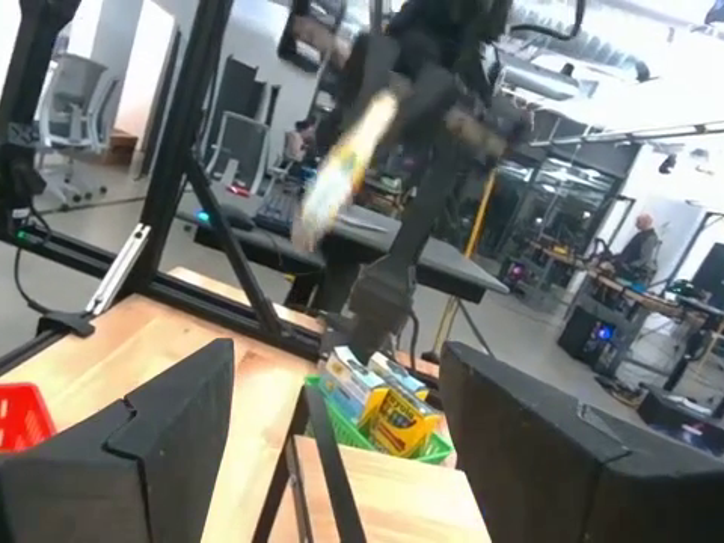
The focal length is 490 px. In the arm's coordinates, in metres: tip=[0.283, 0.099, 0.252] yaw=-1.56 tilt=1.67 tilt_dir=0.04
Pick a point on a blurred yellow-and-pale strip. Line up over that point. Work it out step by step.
Blurred yellow-and-pale strip: pixel (347, 151)
Where the gripper would land: below the image
Offset right in the image: about 0.001 m
Offset up in the image: about 0.185 m
Image right, in the arm's axes = (cos(yaw), sin(yaw)) = (cos(-1.56), sin(-1.56)) = (0.011, -1.000)
Image up, in the arm's axes = (-sin(yaw), cos(yaw)) = (1.000, 0.011)
Move = offset right * image right + offset up * image up = 0.001 * (0.011, -1.000) + 0.185 * (1.000, 0.011) = (0.185, 0.001) m
Target = tip + move = (0.283, 0.099) + (0.185, 0.001) = (0.468, 0.100) m
Distance to move = sqrt(0.185^2 + 0.001^2) = 0.185 m
Already lined up (within 0.02 m)? 0.185 >= 0.02, so no
